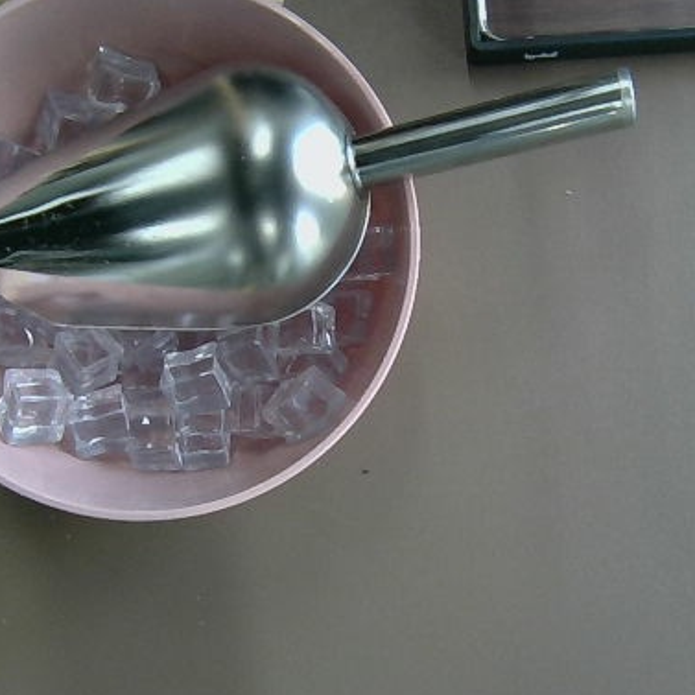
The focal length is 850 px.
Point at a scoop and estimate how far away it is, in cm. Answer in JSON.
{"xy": [212, 209], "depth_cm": 29.5}
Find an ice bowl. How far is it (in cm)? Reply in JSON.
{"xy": [32, 47], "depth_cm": 32.5}
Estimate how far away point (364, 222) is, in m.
0.310
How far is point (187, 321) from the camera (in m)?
0.326
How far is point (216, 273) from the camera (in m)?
0.306
